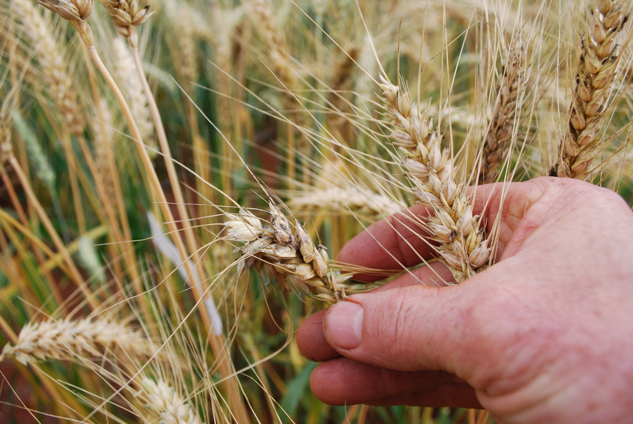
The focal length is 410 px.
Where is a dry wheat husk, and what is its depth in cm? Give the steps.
Pixel: (437, 186)
Edges: (381, 77), (474, 273)
Size in the image = √((474 − 381)² + (273 − 77)²) = 217 px
Real size ≈ 8.0 cm
Depth = focal length × real size / size in the image = 410 × 8.0 / 217 = 15.1 cm
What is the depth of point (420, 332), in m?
0.14
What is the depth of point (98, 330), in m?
0.21
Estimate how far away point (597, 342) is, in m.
0.11
